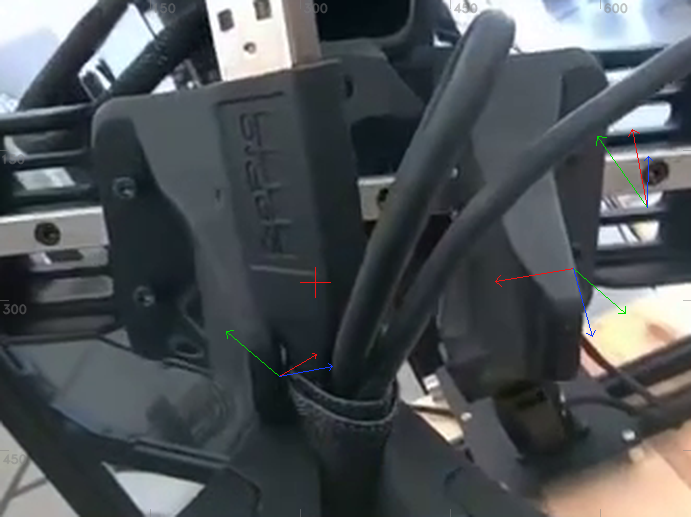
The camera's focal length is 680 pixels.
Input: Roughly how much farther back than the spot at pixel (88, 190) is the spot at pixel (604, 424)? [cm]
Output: 41.0 centimetres
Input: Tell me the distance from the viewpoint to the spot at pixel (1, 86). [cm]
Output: 480.9 centimetres
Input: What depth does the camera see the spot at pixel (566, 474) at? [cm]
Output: 56.1 centimetres
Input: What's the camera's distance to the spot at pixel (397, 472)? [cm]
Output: 7.3 centimetres
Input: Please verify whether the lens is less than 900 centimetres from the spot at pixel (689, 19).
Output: yes
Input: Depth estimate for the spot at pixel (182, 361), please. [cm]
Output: 14.8 centimetres
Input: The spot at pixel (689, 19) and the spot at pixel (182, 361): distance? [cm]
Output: 463.9 centimetres
